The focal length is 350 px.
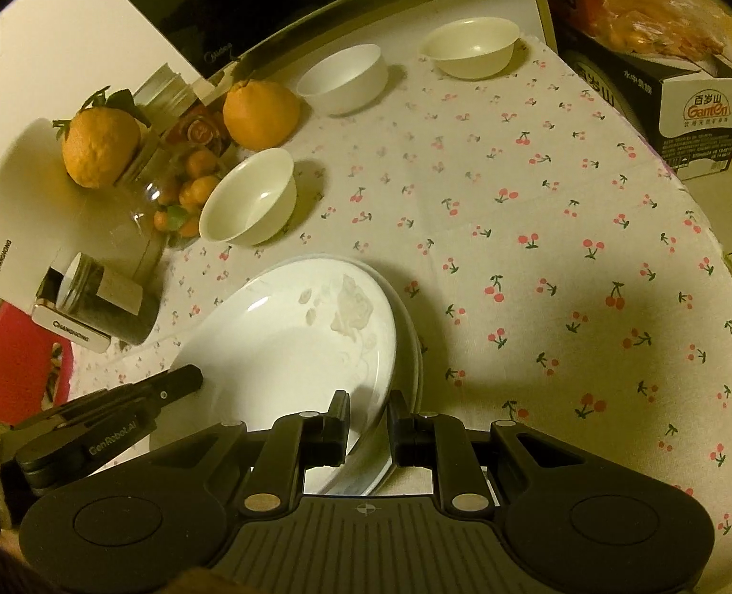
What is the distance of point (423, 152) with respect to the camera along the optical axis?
288 mm

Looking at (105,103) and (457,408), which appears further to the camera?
(105,103)

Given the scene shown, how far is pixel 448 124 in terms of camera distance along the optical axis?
0.292 meters

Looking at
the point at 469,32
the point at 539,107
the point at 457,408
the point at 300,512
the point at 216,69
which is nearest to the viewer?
the point at 300,512

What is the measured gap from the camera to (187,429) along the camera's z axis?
0.658 feet

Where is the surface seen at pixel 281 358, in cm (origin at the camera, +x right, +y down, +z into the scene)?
(-5.1, 3.7, 20.9)

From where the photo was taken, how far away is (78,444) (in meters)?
0.109

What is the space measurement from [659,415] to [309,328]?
0.203m

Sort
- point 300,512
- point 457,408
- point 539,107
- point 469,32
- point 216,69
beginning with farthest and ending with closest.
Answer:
point 216,69 > point 469,32 > point 539,107 > point 457,408 > point 300,512

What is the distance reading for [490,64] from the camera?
0.279 metres

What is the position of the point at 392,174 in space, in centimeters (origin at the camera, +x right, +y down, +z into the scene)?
(2.2, -10.5, 29.2)

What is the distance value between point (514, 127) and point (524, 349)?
0.192 meters

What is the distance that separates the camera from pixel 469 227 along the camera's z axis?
0.234m

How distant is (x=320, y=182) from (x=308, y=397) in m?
0.219

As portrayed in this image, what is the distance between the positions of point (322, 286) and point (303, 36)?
382 millimetres

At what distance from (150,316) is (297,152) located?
0.837 ft

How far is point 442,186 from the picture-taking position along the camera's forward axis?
261mm

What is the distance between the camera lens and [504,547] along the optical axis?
0.138 feet

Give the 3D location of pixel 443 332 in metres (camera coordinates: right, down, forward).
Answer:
(0.046, 0.021, 0.208)

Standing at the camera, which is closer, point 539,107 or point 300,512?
point 300,512

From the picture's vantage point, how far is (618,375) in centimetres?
15.0

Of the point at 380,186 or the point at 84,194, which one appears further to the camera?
the point at 84,194

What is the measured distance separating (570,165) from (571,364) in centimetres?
14.8
